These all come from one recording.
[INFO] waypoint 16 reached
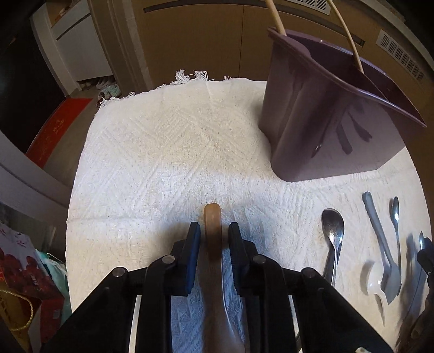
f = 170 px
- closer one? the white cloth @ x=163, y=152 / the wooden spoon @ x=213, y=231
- Of the white cloth @ x=163, y=152 and the wooden spoon @ x=213, y=231, the lower depth value goes to the wooden spoon.
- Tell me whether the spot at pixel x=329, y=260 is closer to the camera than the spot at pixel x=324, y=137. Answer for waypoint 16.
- No
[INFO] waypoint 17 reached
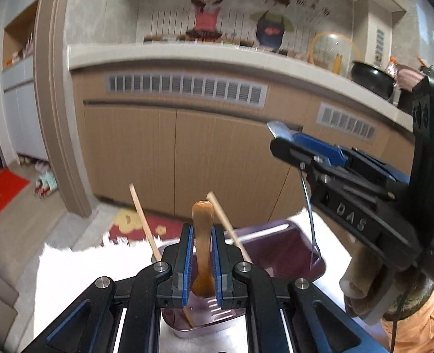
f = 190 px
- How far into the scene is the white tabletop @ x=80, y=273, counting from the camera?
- From where the picture was taken, the white tabletop @ x=80, y=273 is about 21.4 cm away.
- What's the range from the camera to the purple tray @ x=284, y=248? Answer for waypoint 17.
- The purple tray @ x=284, y=248 has a depth from the camera of 24.2 cm.
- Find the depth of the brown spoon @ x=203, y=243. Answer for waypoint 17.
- The brown spoon @ x=203, y=243 sits 10.9 cm from the camera.
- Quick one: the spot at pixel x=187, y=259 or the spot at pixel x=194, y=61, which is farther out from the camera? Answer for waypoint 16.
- Comparing the spot at pixel x=187, y=259 and the spot at pixel x=194, y=61, the more distant object is the spot at pixel x=194, y=61.
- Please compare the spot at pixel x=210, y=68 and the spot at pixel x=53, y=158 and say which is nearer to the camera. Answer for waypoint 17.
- Weighing the spot at pixel x=210, y=68 against the spot at pixel x=53, y=158 for camera distance, the nearer is the spot at pixel x=210, y=68.
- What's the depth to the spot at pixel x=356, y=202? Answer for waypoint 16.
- The distance from the camera to the spot at pixel x=356, y=202 is 13.0 cm.
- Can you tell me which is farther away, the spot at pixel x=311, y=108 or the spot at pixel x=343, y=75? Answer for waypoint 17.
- Of the spot at pixel x=311, y=108 and the spot at pixel x=343, y=75, the one with the larger depth is the spot at pixel x=343, y=75.
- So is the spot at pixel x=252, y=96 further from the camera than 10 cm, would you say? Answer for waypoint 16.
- Yes
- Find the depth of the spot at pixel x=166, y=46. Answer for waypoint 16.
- From the look of it, the spot at pixel x=166, y=46 is 55.9 cm from the camera.
